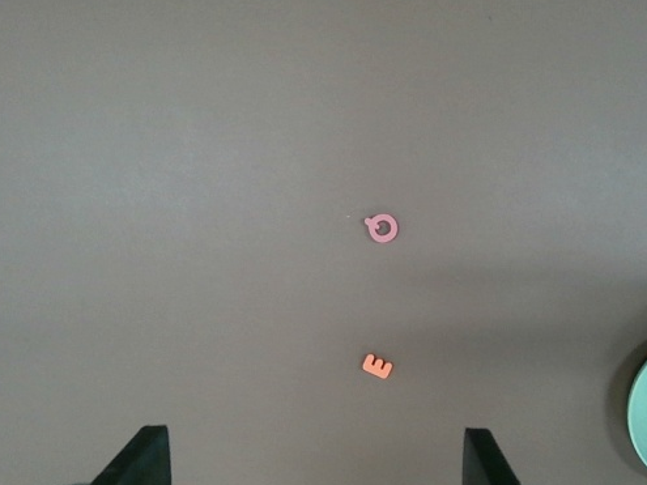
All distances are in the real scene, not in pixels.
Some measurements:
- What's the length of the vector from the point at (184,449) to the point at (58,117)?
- 16.4 inches
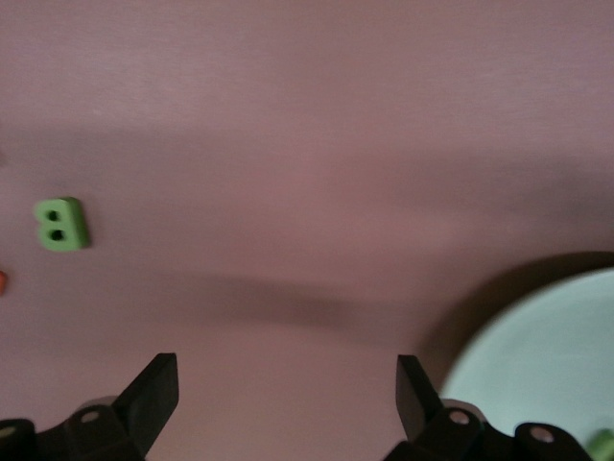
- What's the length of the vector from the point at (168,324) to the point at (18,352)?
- 4.5 inches
